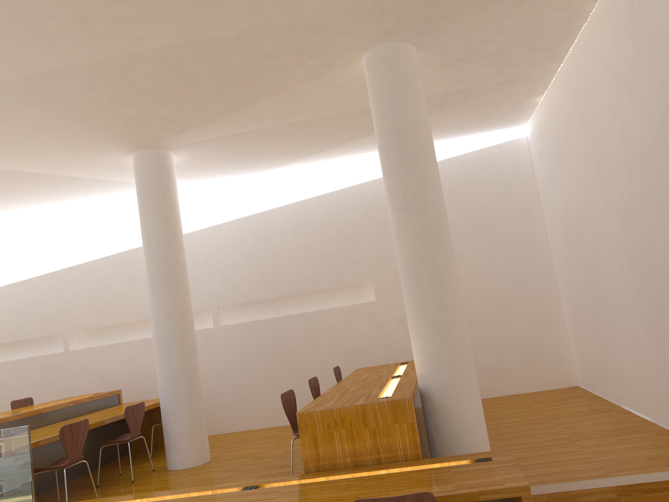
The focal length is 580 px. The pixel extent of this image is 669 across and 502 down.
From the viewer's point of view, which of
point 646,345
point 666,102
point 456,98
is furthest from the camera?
point 456,98

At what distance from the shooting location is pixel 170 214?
604cm

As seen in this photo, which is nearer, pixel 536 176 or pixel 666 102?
pixel 666 102

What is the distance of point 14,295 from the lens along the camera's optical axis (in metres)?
8.27

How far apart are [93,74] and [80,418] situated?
3632 mm

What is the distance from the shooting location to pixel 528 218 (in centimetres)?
720

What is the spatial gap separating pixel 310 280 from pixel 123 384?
292cm

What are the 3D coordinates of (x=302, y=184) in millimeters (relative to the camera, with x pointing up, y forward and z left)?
(900, 7859, 430)

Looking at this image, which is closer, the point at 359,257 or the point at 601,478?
the point at 601,478

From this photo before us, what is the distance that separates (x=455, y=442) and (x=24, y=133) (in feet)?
15.2

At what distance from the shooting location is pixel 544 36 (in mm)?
4656

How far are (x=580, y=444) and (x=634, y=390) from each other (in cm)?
103

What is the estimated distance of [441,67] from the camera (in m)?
5.00

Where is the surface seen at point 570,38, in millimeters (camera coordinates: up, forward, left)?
(1744, 4752, -1932)

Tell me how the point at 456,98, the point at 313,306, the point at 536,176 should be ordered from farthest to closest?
1. the point at 313,306
2. the point at 536,176
3. the point at 456,98

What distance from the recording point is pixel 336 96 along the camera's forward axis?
210 inches

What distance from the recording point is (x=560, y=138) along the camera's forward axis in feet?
19.0

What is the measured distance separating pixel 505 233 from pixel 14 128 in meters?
5.48

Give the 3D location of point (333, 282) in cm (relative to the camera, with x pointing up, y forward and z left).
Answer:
(-41, 752, 1)

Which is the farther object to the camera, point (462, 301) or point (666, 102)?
point (462, 301)

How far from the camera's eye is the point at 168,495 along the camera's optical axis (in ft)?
12.1

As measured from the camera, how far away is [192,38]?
404 cm

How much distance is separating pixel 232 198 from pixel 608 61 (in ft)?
16.9
